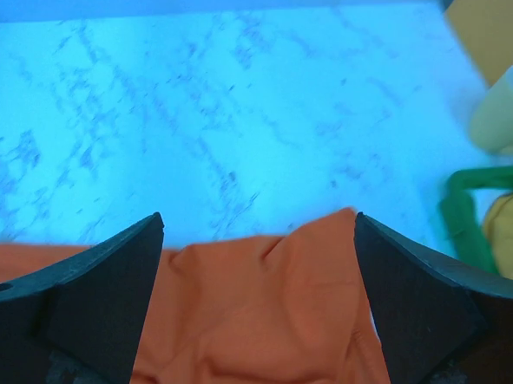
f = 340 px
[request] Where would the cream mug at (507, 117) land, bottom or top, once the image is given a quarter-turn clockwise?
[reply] bottom
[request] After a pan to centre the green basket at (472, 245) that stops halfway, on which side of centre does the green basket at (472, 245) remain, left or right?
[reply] right
